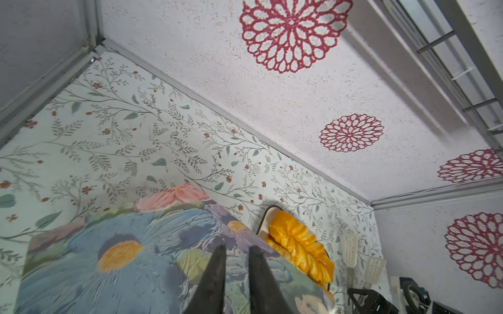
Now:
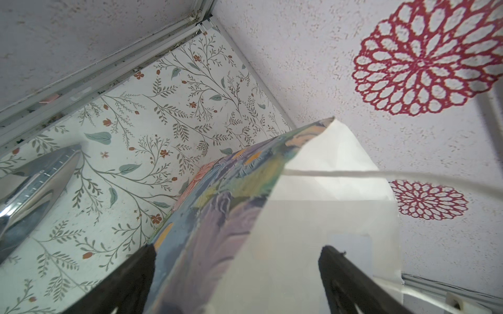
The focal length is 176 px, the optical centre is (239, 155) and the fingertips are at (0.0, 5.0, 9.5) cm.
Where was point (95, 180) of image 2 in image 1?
[8, 248]
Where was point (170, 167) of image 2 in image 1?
[98, 200]
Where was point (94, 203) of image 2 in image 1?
[14, 271]
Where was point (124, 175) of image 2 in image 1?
[43, 229]
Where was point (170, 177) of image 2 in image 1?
[101, 210]
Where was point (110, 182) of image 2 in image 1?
[28, 242]
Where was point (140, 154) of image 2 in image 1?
[57, 201]
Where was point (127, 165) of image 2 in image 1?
[45, 218]
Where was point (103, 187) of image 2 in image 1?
[21, 251]
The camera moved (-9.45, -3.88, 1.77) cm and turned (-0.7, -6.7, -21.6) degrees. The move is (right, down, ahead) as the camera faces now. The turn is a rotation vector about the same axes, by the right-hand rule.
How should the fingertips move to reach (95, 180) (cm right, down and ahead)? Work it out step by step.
Match in image 1: (8, 248)
Lens distortion: small
Corrected for the turn = (8, 248) rotated by (0.7, 6.7, 21.6) degrees = (43, 158)
Disparity in x = 43 - 95 = -52 px
Pixels from centre = 43 - 239 = -196 px
Depth = (focal length · move right - pixels from centre · move ahead) / disparity = (176 · (-9.45) - (-196) · 1.77) / (-52) = (-1663.2 - (-346.92)) / (-52) = -1316.28 / (-52) = 25.3 cm
Right of the camera ≈ -20.6 cm
Down from the camera ≈ 3.4 cm
Offset = (right, down, depth) - fingertips = (-20.6, 3.4, 25.3) - (0.0, 5.0, 9.5) = (-20.6, -1.6, 15.8) cm
Would closing now pinch that exact spot? no
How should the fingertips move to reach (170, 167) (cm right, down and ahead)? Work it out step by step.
Match in image 1: (98, 200)
Lens distortion: small
Corrected for the turn = (98, 200) rotated by (0.7, 6.7, 21.6) degrees = (123, 147)
Disparity in x = 123 - 170 = -47 px
Pixels from centre = 123 - 239 = -116 px
Depth = (focal length · move right - pixels from centre · move ahead) / disparity = (176 · (-9.45) - (-116) · 1.77) / (-47) = (-1663.2 - (-205.32)) / (-47) = -1457.88 / (-47) = 31.0 cm
Right of the camera ≈ -12.1 cm
Down from the camera ≈ 1.9 cm
Offset = (right, down, depth) - fingertips = (-12.1, 1.9, 31.0) - (0.0, 5.0, 9.5) = (-12.1, -3.1, 21.5) cm
Would closing now pinch that exact spot? no
